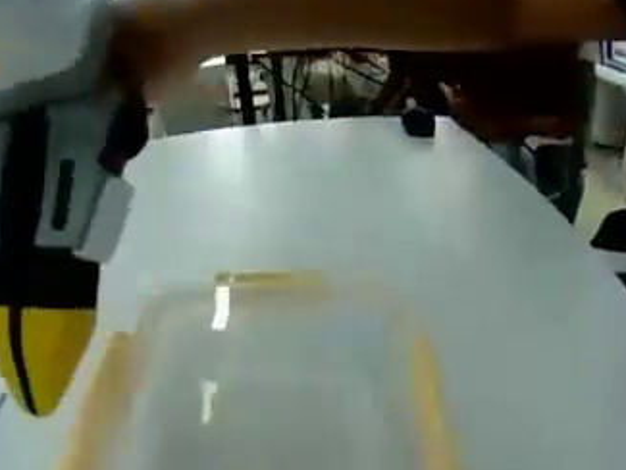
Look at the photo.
does the camera sit more than 0.4 meters from the point at (208,353)
(Y/N)
Answer: N
The point at (544,286) and the point at (35,305): which one is nearer to the camera?
Answer: the point at (35,305)
Camera distance of the point at (162,409)?
Answer: 0.227 meters
